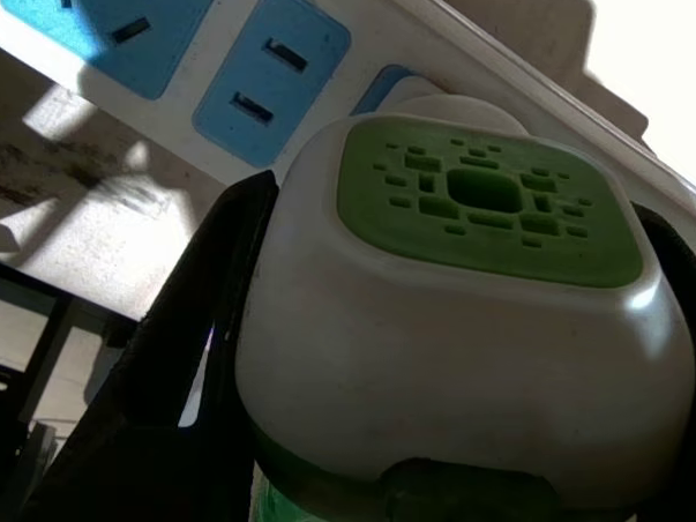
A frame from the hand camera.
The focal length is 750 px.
nearer item, the surface at column 546, row 201 vs the surface at column 106, row 291 - the surface at column 546, row 201
camera depth of the surface at column 533, row 519 - 3.0 inches
range to the surface at column 306, row 189 - 3.5 inches
line length the surface at column 106, row 291 to the surface at column 546, row 201 - 6.8 inches
range to the surface at column 614, row 273 - 3.2 inches
